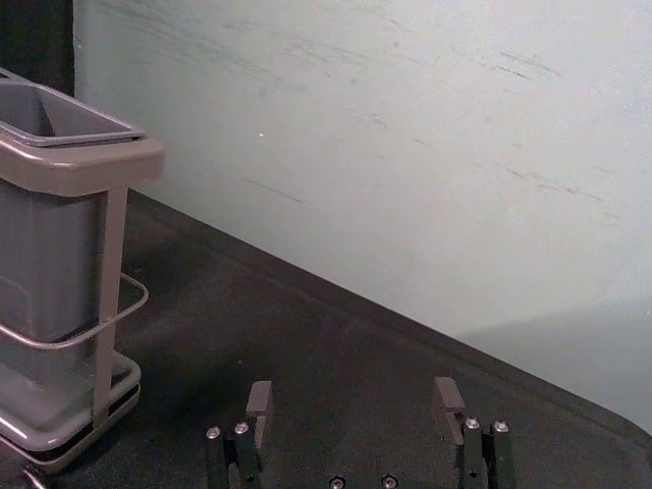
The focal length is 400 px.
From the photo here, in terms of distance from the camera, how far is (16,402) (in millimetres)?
201

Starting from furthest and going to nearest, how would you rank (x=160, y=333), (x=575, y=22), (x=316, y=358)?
(x=575, y=22) → (x=316, y=358) → (x=160, y=333)

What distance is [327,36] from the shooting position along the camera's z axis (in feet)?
2.021

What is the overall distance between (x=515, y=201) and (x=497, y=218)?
0.038 metres

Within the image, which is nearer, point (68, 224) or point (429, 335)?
point (68, 224)

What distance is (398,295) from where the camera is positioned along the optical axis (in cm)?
73.3

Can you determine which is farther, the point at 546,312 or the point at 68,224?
the point at 546,312

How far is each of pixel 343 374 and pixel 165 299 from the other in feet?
0.525

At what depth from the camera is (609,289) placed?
2.034ft

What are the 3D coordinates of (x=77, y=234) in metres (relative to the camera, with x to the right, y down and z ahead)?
(-0.099, -0.004, 0.160)

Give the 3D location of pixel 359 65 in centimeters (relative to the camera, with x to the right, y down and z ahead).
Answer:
(5.3, -27.8, 61.7)

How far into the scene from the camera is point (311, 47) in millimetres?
629

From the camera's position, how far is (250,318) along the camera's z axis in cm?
34.3

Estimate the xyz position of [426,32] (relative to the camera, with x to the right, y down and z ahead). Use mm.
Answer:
(146, -308, 574)

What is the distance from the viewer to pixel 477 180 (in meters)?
0.623

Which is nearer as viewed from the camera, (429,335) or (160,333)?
(160,333)

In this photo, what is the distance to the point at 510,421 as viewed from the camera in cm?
33.1

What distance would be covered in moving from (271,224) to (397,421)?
1.704 feet

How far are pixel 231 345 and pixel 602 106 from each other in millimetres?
572

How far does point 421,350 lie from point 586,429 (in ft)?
0.513

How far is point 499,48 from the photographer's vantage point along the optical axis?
554mm

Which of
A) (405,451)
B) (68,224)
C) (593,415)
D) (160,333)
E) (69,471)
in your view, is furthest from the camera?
(593,415)

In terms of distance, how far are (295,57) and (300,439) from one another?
1.887ft
